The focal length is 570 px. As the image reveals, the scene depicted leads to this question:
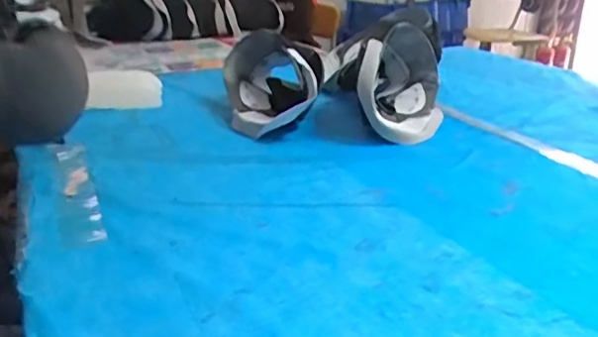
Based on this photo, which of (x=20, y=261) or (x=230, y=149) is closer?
(x=20, y=261)

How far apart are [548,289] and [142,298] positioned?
36.7cm

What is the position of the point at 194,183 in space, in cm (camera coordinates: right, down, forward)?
(-14.3, 2.1, 78.0)

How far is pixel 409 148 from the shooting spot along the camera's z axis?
0.867m

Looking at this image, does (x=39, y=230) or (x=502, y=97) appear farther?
(x=502, y=97)

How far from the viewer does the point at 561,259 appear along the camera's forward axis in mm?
563

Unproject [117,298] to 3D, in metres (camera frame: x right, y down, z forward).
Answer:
(-0.166, 0.119, 0.519)

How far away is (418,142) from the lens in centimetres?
88.7

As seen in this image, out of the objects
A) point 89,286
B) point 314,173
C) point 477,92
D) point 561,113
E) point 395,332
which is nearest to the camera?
point 395,332

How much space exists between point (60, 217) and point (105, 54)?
3.222 feet

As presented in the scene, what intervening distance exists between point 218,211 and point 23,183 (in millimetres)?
279

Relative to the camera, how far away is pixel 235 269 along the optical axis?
0.560 metres

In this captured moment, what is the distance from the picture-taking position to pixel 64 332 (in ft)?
1.527

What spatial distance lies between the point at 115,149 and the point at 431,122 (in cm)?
51.0

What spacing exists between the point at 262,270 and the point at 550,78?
3.031 feet

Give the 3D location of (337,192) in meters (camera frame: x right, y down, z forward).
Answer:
(0.048, 0.031, 0.717)

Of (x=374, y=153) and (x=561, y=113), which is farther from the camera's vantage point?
(x=561, y=113)

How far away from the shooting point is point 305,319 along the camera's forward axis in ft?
1.568

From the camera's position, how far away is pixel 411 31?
41.42 inches

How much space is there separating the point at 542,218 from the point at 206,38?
122.0cm

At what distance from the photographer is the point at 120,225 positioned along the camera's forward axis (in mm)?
666

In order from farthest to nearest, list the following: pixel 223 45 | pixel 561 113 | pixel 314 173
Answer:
1. pixel 223 45
2. pixel 561 113
3. pixel 314 173

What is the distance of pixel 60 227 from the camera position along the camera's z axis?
67.1 cm
